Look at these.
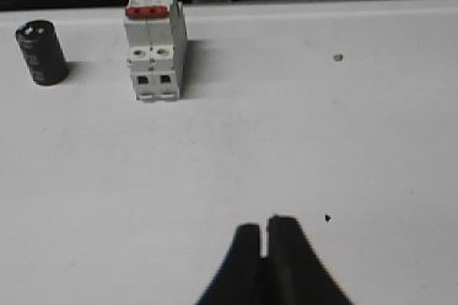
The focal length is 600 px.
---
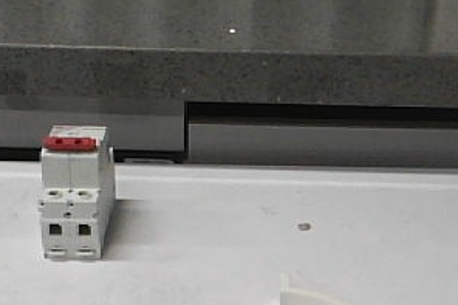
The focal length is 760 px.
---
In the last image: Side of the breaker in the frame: left.
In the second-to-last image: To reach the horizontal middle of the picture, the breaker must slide right.
